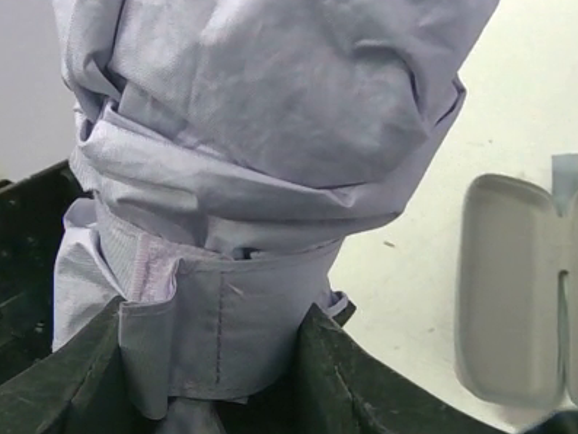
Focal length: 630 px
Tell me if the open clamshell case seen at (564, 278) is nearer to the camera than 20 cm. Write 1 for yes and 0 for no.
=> 0
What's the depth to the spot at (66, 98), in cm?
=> 81.4 cm
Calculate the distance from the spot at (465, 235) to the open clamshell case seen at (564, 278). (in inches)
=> 3.3 in
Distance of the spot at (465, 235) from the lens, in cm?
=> 49.7 cm
